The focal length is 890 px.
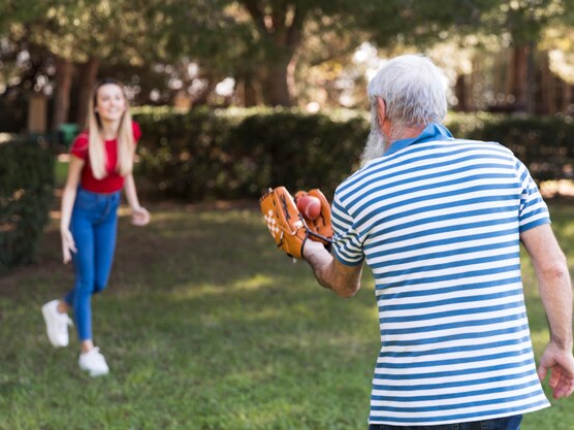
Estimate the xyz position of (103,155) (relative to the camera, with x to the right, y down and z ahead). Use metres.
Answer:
(-1.16, -0.38, 5.65)

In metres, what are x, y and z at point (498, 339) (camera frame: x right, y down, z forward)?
(0.59, 0.35, 2.48)

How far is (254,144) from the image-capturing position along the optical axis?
1485 centimetres

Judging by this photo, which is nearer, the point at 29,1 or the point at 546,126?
the point at 29,1

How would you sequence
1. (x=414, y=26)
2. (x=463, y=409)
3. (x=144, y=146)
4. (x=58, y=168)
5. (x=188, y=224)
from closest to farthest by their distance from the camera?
(x=463, y=409)
(x=414, y=26)
(x=188, y=224)
(x=144, y=146)
(x=58, y=168)

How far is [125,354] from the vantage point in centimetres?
629

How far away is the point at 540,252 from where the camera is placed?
259 centimetres

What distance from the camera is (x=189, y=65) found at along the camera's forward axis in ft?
104

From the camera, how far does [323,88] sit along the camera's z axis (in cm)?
3752

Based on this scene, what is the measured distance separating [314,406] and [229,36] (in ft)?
19.4

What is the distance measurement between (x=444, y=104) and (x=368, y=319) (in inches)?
195

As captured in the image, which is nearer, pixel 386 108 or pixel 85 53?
pixel 386 108

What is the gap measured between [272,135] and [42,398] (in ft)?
32.1

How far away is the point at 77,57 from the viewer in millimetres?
19631

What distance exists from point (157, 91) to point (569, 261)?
27824 mm

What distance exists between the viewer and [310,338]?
680 cm

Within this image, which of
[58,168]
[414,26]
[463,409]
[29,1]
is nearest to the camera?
[463,409]

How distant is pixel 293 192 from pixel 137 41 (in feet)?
14.5

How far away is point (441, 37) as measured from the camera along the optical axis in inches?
428

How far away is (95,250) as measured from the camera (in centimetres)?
575

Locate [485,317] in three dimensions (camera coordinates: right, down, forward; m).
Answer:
(0.55, 0.28, 2.47)

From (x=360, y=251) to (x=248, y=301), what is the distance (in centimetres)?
551

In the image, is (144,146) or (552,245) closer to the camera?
(552,245)
